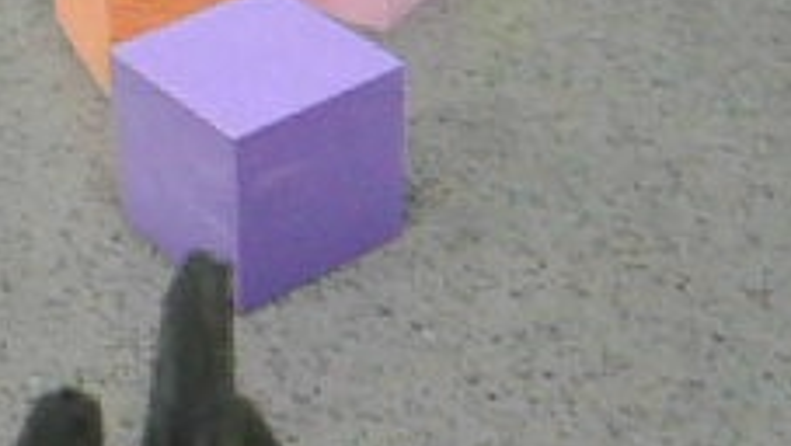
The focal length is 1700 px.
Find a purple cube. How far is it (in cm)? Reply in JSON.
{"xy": [256, 113], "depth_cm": 44.7}
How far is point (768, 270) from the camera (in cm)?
47.7
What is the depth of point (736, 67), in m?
0.569
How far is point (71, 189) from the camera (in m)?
0.528
